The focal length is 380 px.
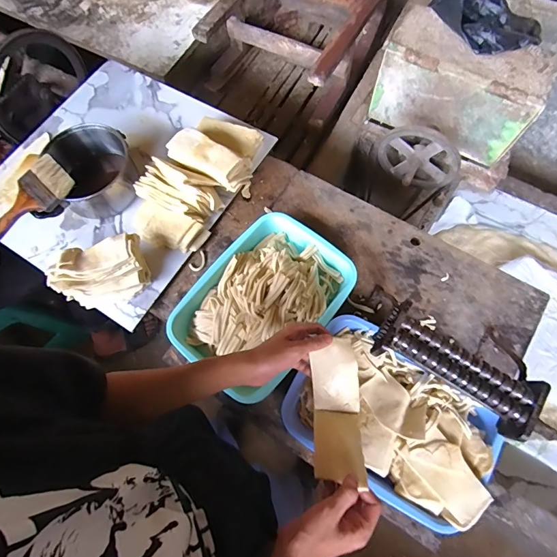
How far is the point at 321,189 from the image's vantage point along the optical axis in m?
0.78

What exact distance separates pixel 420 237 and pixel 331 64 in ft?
2.06

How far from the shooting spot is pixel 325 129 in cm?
121.9

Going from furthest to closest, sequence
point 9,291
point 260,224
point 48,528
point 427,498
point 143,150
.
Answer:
point 9,291, point 143,150, point 260,224, point 427,498, point 48,528

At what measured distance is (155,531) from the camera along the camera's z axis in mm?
358

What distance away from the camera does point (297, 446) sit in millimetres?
622

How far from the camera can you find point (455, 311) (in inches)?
26.72

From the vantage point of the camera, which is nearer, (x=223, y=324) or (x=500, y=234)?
(x=223, y=324)

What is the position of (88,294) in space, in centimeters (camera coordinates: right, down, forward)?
(-33.1, 2.7, 66.5)

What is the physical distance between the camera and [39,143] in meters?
0.82

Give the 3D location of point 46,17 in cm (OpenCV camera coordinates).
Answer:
(-76.7, -86.4, 125.4)

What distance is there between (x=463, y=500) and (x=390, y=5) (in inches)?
58.90

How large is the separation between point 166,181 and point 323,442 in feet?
1.69

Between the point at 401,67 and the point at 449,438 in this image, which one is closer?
the point at 449,438

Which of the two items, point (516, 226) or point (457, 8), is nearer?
point (457, 8)

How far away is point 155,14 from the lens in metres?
1.26

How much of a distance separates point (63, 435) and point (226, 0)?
1314mm

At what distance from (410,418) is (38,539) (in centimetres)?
50.8

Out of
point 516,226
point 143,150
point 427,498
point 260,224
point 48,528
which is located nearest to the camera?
point 48,528

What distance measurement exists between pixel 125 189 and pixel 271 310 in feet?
1.27

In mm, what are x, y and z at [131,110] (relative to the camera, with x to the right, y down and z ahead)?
(-334, -380, 860)

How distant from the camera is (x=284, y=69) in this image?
4.501 ft

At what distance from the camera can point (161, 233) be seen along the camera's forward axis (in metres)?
0.71
